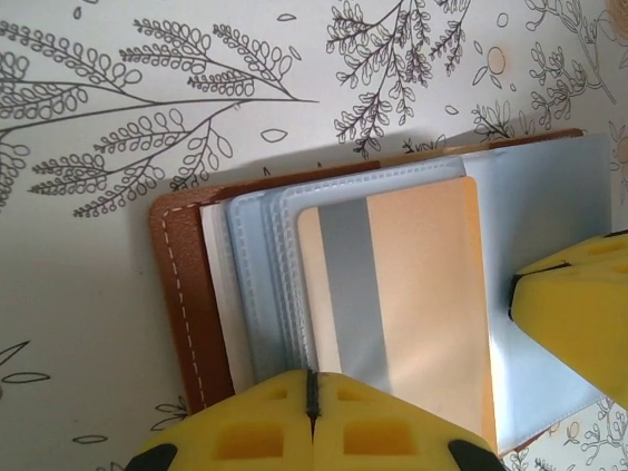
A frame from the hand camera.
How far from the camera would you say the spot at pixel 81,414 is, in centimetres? About 8.0 centimetres from the camera.
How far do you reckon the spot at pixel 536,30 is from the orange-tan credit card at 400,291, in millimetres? That's roughly 113 millimetres.
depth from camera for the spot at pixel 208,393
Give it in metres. About 0.091 metres from the camera.
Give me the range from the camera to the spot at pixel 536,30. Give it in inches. The depth is 6.0 inches.
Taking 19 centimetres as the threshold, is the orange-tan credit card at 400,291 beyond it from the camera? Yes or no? no
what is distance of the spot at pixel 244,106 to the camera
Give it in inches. Around 3.7 inches.
